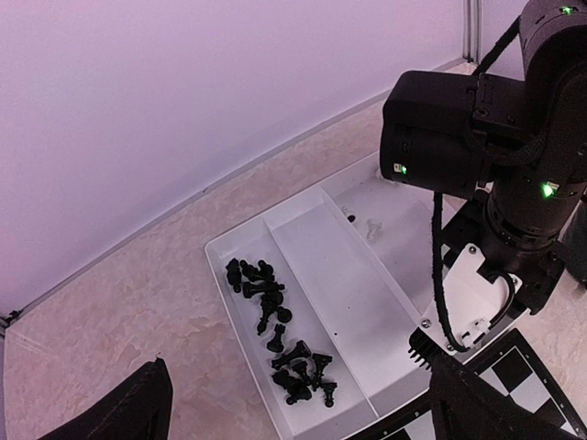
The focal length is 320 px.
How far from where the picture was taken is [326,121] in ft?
1.835

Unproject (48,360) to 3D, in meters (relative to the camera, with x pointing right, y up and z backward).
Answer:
(-0.392, -0.223, -0.378)

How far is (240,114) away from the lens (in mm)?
482

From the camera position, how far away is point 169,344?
352 millimetres

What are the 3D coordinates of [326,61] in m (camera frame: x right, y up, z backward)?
(0.052, 0.259, -0.485)

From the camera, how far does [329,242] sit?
382 mm

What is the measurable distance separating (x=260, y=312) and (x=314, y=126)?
34.9cm

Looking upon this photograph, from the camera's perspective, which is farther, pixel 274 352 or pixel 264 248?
pixel 264 248

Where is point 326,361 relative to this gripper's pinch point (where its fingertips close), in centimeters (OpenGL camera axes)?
(3.0, -8.4, -19.5)

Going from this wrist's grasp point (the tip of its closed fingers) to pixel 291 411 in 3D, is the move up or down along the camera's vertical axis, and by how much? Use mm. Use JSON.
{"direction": "down", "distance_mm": 131}

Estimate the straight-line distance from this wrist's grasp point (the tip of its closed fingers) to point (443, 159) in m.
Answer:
0.137

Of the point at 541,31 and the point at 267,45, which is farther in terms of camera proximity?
the point at 267,45

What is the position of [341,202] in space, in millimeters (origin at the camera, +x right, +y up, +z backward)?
(61, 24, -414)

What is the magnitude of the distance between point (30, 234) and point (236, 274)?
37.6 centimetres

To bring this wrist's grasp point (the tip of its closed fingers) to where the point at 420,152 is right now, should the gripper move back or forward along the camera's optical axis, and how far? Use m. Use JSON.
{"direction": "forward", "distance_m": 0.078}

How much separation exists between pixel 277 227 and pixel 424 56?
1.538 ft

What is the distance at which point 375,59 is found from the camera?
0.521 metres

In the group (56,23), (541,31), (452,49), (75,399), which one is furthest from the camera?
(452,49)

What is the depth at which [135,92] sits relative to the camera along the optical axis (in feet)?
1.245

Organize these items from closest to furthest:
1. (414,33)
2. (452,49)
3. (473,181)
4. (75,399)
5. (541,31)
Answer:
(541,31) < (473,181) < (75,399) < (414,33) < (452,49)

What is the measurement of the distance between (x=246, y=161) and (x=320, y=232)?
0.727 feet

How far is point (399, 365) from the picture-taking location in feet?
0.899

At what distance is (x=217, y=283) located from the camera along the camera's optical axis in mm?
370

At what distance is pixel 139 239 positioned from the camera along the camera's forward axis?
1.566ft

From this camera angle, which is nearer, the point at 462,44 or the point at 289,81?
the point at 289,81

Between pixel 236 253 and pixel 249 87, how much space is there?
0.248 metres

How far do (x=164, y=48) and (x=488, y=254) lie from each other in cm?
42.7
